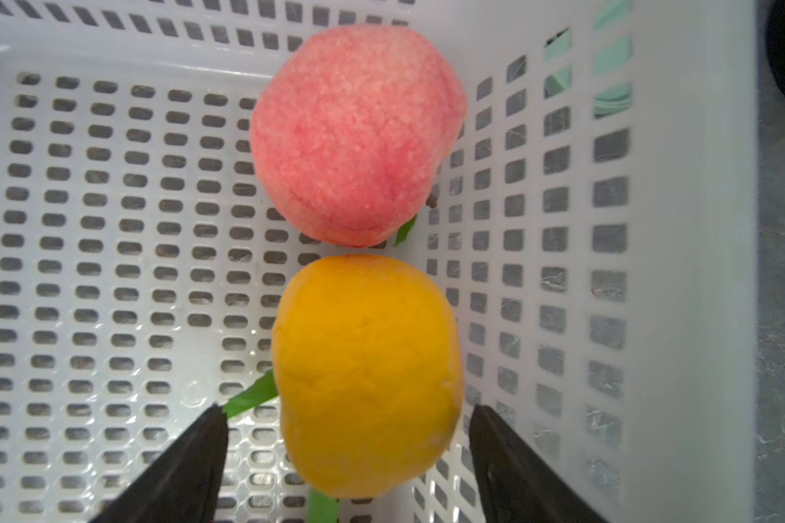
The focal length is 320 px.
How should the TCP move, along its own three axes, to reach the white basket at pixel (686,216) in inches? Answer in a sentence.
The move is 2.7in right, 2.5in up and 0.1in back.
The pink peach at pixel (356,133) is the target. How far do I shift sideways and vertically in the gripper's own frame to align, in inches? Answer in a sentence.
To center the pink peach at pixel (356,133) on the tool axis, the gripper moves 0.1in right and 2.9in up.
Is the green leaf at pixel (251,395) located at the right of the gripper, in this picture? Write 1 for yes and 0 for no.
0
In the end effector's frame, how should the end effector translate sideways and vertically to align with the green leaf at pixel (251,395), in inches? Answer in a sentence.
In gripper coordinates, pointing the fingers straight at the green leaf at pixel (251,395) calls for a shift of 1.6in left and 0.8in down.
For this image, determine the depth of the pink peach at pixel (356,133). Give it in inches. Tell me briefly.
About 3.5in.
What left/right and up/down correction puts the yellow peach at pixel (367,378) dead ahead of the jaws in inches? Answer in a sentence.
Shift 0.2in right and 0.7in up.
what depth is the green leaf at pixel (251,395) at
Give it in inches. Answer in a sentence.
I'd say 5.1in.
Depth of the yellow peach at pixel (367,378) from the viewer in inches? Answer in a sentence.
That's 3.5in.
